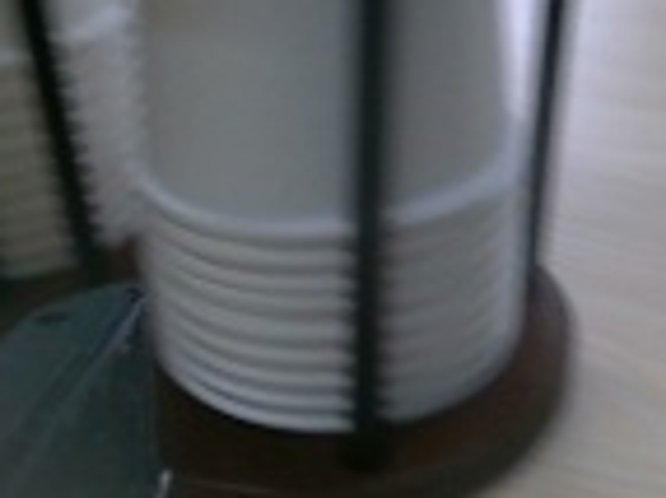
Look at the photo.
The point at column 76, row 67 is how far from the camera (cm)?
22.7 centimetres.

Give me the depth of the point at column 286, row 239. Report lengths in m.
0.166 metres.

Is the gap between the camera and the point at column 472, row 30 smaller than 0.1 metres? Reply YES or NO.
NO.

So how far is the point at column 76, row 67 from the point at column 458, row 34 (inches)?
3.9 inches.

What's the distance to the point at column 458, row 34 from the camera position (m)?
0.163 metres.

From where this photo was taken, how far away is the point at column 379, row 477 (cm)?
17.7 centimetres.

